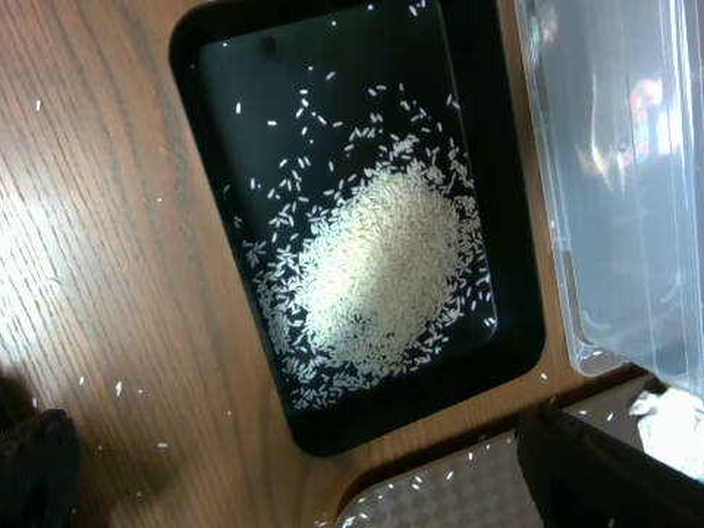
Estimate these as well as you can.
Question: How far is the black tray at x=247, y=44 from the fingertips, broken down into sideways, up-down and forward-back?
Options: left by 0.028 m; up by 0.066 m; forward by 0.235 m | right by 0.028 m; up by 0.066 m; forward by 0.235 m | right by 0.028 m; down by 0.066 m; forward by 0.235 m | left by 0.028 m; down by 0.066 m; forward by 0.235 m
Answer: left by 0.028 m; up by 0.066 m; forward by 0.235 m

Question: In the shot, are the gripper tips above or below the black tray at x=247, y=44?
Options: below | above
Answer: below

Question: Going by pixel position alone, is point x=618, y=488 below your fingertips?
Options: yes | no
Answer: yes

